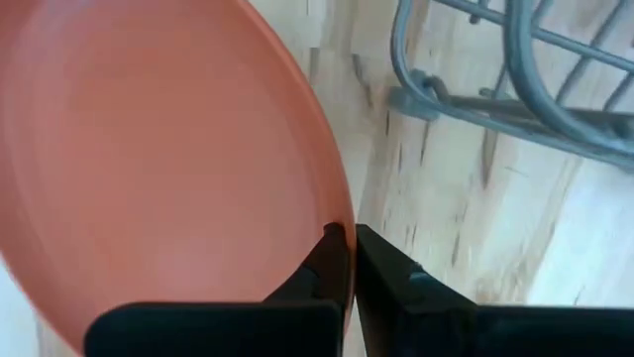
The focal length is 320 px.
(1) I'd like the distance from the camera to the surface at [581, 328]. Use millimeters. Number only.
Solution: 34
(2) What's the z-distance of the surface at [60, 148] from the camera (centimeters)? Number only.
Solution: 13
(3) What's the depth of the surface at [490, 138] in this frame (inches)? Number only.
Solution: 7
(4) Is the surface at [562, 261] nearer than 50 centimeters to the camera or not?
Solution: yes
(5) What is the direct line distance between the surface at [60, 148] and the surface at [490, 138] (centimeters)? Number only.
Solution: 22
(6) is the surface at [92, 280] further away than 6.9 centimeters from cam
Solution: yes
